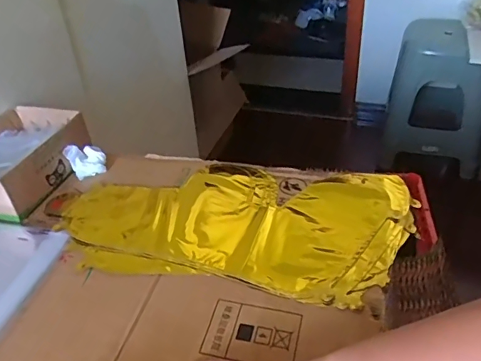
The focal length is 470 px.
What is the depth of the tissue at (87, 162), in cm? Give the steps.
Edge pixels: (63, 155), (106, 155)
Real size: about 6.2 cm
Size in the image = 106 - 63 = 43 px
Depth = focal length * real size / size in the image = 470 * 6.2 / 43 = 67.8 cm
